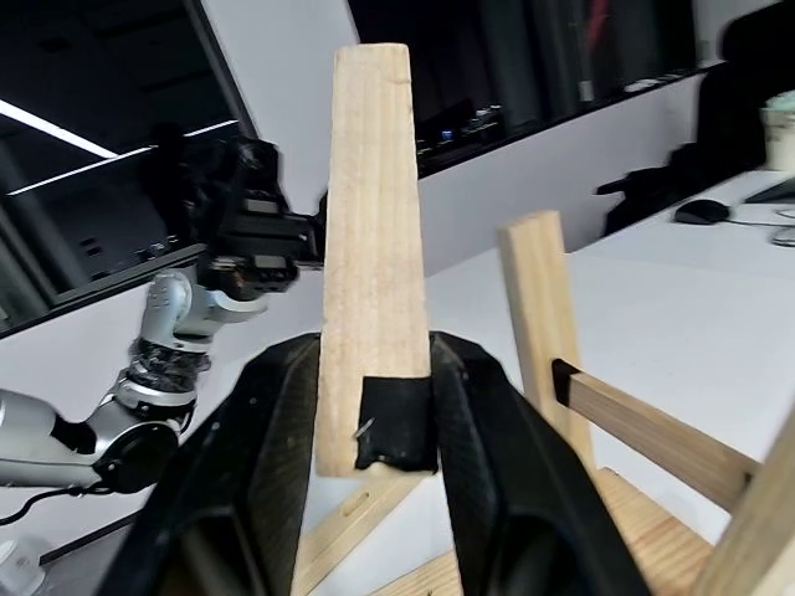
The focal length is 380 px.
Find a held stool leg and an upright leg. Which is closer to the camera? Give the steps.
Held stool leg: pixel (372, 186), depth ≈ 11.6 cm
Upright leg: pixel (539, 298), depth ≈ 23.6 cm
Comparison: 11.6 < 23.6
Closer: held stool leg
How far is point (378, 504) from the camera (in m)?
0.359
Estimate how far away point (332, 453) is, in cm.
8.6
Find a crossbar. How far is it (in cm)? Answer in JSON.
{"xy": [646, 430], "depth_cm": 19.0}
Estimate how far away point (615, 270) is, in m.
0.661
